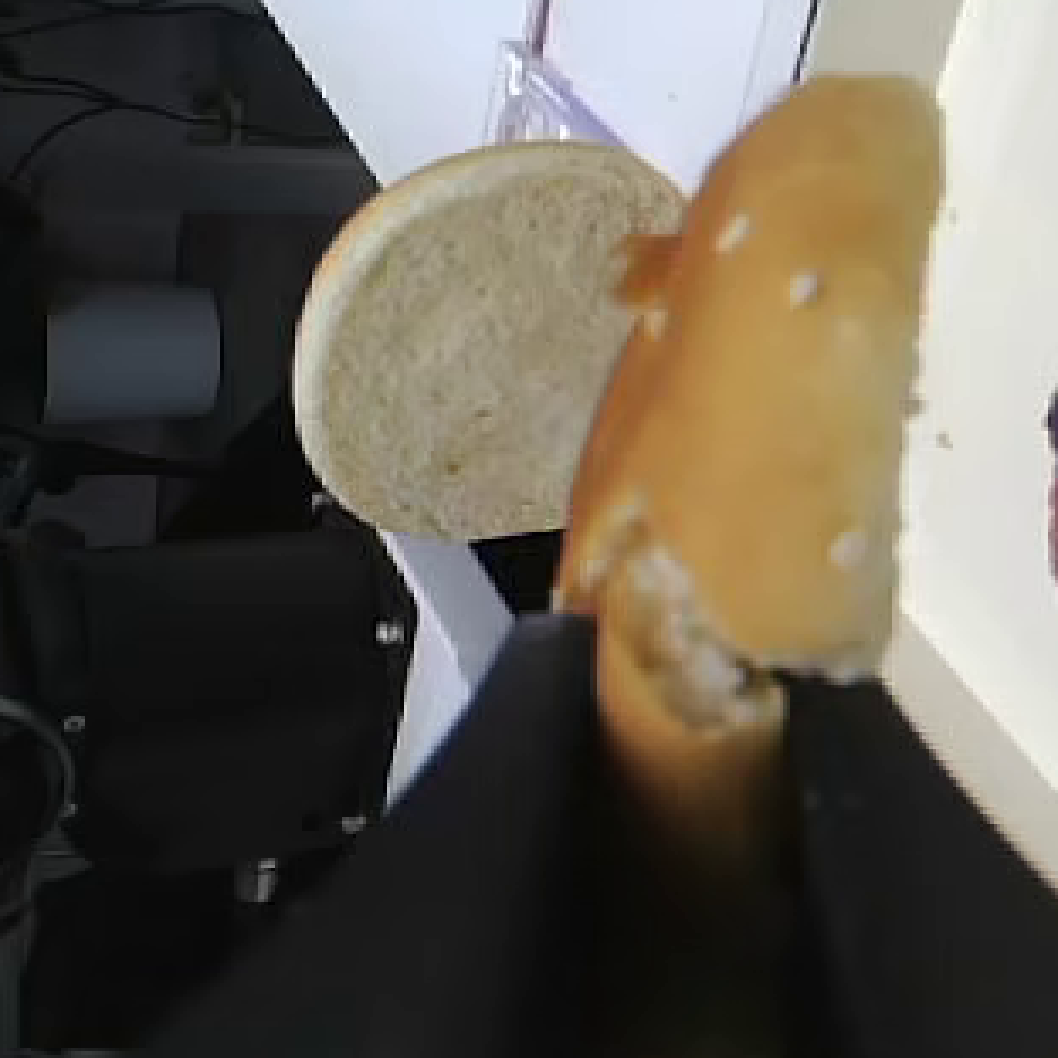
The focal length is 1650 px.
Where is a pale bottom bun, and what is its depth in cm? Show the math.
Position in the image: (459, 327)
Opposite edges: (389, 526), (535, 143)
Size in pixels = sqrt((535 - 389)^2 + (526 - 143)^2) = 410 px
Real size ≈ 8.7 cm
Depth = focal length * real size / size in pixels = 1650 * 8.7 / 410 = 35.0 cm
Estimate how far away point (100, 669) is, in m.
0.45
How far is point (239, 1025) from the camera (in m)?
0.07
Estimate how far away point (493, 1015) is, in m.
0.07
